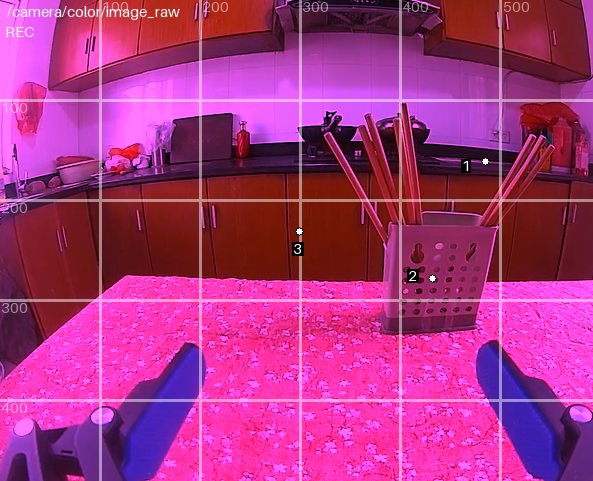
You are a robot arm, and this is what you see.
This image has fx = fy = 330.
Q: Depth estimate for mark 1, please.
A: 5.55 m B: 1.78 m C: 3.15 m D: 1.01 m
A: B: 1.78 m
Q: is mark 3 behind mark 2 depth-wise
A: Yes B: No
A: A: Yes
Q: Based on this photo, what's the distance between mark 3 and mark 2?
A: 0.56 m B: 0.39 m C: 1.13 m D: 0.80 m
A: C: 1.13 m
